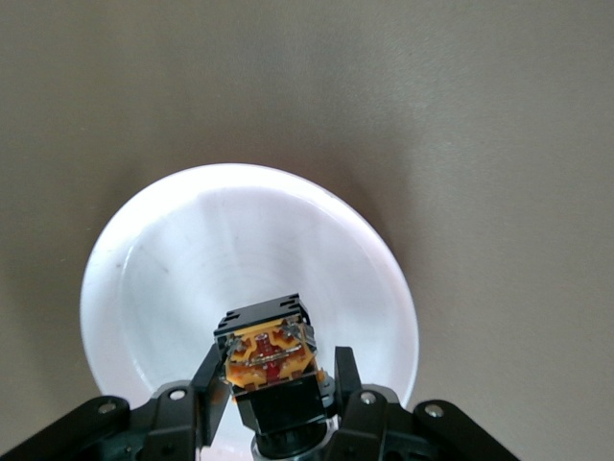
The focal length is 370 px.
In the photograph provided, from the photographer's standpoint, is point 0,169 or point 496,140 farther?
point 0,169

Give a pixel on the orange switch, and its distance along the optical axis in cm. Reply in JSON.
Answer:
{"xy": [270, 358], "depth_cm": 13.2}

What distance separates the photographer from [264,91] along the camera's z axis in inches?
7.37

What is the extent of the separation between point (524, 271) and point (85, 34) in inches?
10.19

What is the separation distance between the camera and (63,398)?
24.1 cm

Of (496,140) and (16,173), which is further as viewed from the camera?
(16,173)

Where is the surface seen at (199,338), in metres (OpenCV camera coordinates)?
(-0.064, 0.062, 0.214)

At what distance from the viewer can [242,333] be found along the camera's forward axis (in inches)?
5.21

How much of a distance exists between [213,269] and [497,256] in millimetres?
150

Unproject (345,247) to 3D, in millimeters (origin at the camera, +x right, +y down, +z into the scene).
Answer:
(18, 8, 188)

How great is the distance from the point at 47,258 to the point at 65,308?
0.033m

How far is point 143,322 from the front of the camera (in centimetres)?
21.6

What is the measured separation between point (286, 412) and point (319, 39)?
0.165 m

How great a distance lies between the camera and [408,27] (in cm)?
17.3

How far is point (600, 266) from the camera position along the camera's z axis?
18.3 cm

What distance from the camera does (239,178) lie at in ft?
0.605

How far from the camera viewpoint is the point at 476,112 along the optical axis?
176 millimetres
